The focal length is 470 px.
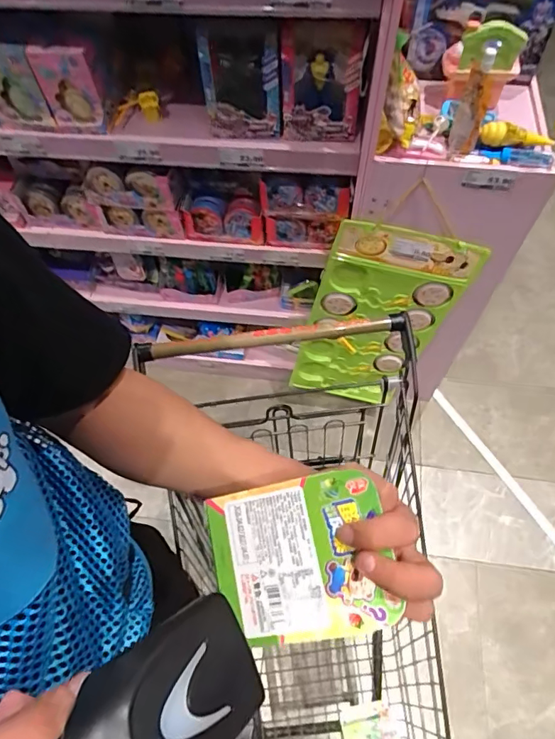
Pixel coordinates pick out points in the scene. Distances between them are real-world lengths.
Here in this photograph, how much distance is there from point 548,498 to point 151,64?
1572 millimetres

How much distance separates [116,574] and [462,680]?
1.228 metres

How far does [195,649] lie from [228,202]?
3.356ft

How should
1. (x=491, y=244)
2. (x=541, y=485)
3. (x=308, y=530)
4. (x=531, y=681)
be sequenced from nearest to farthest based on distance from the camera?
1. (x=308, y=530)
2. (x=491, y=244)
3. (x=531, y=681)
4. (x=541, y=485)

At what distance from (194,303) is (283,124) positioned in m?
0.638

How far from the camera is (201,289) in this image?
1385 mm

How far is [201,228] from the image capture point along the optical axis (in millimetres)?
1127

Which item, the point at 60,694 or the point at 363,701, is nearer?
the point at 60,694

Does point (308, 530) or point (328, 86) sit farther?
point (328, 86)

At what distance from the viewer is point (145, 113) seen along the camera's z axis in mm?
940

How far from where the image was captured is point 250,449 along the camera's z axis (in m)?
0.406

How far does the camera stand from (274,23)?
0.735 metres

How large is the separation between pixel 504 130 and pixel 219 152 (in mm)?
520

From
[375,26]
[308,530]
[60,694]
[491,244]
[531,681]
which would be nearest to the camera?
[60,694]

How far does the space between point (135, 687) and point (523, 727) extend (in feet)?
4.706

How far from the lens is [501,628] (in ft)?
4.293

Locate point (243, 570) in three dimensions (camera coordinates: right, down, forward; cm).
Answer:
(-2.4, 13.7, 32.1)

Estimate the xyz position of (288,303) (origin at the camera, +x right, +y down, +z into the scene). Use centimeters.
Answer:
(3.2, -19.1, 135.4)

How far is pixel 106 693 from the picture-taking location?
222 millimetres

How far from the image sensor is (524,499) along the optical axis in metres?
1.451

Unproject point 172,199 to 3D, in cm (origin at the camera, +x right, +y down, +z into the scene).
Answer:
(-23.6, -38.4, 106.2)

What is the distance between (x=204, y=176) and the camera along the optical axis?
3.455 feet

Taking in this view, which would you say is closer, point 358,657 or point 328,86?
point 328,86
